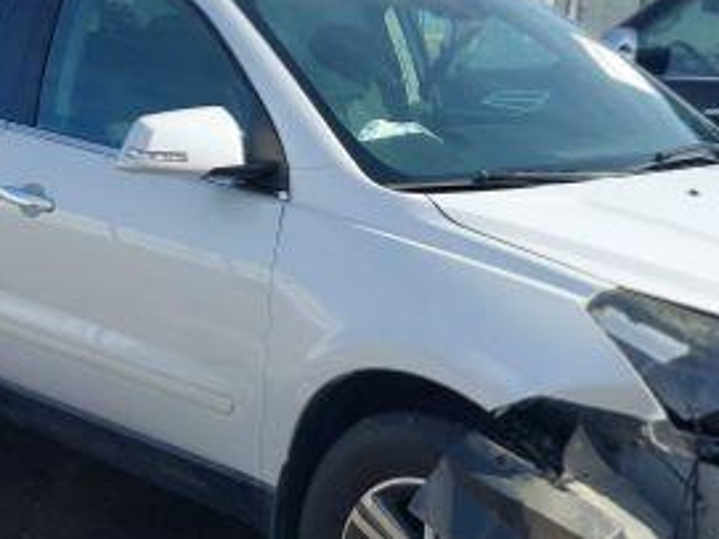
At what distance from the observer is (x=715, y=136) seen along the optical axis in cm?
437

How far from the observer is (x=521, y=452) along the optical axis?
2889 millimetres

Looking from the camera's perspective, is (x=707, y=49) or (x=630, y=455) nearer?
(x=630, y=455)

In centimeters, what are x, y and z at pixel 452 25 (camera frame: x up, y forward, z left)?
(73, 413, -28)

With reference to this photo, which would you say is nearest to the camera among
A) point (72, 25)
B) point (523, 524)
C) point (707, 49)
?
point (523, 524)

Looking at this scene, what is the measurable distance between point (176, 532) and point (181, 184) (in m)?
1.43

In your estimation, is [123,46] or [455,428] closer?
[455,428]

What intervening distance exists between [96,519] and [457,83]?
6.37 feet

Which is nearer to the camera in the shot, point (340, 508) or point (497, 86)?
point (340, 508)

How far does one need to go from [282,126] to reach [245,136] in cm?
11

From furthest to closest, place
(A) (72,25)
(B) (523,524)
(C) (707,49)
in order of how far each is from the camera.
1. (C) (707,49)
2. (A) (72,25)
3. (B) (523,524)

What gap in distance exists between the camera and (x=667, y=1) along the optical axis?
700 centimetres

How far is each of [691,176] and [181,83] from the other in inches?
55.7

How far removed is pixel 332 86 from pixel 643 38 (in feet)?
12.8

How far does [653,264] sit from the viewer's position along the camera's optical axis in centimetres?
292

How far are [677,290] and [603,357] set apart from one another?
0.77ft

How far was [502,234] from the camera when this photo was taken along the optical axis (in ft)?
9.91

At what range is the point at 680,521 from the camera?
8.98 feet

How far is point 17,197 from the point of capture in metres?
3.97

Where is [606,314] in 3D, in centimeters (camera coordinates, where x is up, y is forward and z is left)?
(-9, 279, -51)

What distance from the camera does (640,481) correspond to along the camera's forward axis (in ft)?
9.12

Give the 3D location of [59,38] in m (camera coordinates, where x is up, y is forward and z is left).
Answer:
(0.69, 4.10, 0.89)

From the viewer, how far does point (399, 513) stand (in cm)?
309
